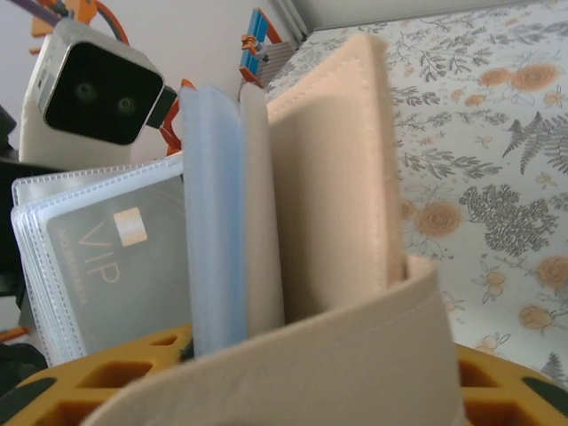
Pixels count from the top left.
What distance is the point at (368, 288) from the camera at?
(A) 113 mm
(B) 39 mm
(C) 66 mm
(C) 66 mm
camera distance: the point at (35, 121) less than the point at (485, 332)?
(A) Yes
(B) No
(A) Yes
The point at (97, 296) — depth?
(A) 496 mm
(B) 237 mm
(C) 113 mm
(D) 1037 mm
(C) 113 mm
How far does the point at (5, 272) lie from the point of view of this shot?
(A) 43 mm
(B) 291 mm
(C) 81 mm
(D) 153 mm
(D) 153 mm
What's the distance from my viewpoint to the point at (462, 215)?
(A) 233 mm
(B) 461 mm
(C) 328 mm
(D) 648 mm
(C) 328 mm
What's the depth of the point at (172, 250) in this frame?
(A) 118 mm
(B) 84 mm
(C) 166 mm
(A) 118 mm
